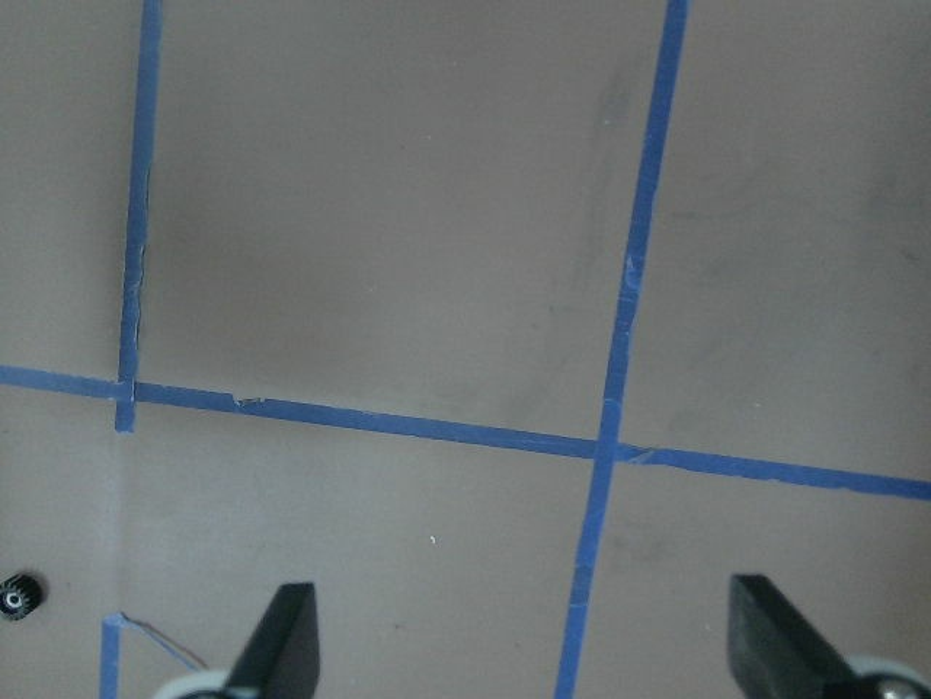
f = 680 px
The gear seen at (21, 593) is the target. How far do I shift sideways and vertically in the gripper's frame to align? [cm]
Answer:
24.9 cm to the left, 9.3 cm down.
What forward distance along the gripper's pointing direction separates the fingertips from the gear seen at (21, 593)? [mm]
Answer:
186 mm.
